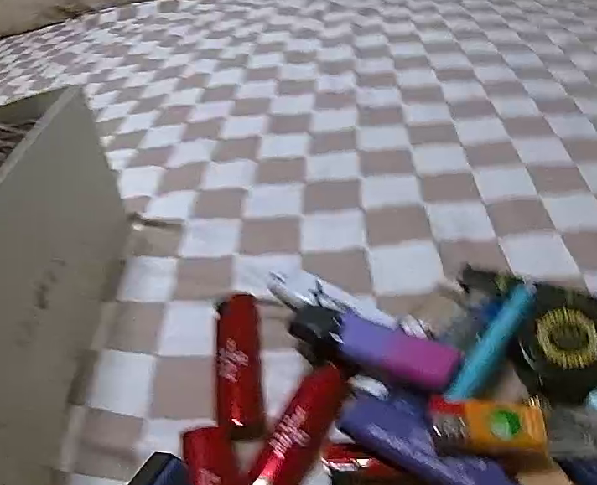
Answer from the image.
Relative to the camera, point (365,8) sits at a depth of 0.673 meters.
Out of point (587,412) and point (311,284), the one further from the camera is point (311,284).
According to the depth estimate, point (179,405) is 0.241 meters from the camera.
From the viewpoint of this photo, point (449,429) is 0.179 meters away.
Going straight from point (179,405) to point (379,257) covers 0.138 meters.
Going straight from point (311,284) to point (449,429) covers 0.119 meters.
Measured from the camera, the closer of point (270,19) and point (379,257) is point (379,257).
